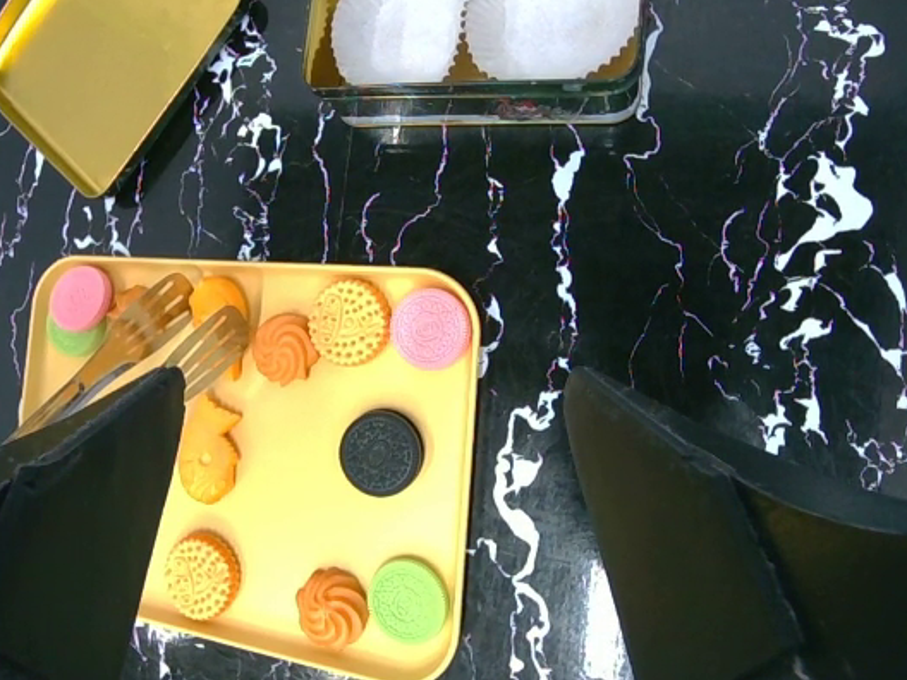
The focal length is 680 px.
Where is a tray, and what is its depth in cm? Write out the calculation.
Location: (294, 519)
Edges: (234, 645), (256, 262)
Apparent size = √((256 − 234)² + (645 − 262)²) = 384 px
Real size ≈ 22.2 cm
Depth = focal length × real size / apparent size = 680 × 22.2 / 384 = 39.3 cm
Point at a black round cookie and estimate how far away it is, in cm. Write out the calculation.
Location: (382, 443)
Edges: (351, 483), (412, 422)
Apparent size = √((412 − 351)² + (483 − 422)²) = 86 px
Real size ≈ 4.7 cm
Depth = focal length × real size / apparent size = 680 × 4.7 / 86 = 37.2 cm
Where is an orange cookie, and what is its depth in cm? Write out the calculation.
Location: (203, 576)
Edges: (173, 547), (229, 603)
Apparent size = √((229 − 173)² + (603 − 547)²) = 79 px
Real size ≈ 4.7 cm
Depth = focal length × real size / apparent size = 680 × 4.7 / 79 = 40.5 cm
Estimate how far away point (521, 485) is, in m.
0.350
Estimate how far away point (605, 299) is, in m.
0.344
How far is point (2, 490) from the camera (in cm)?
8.1
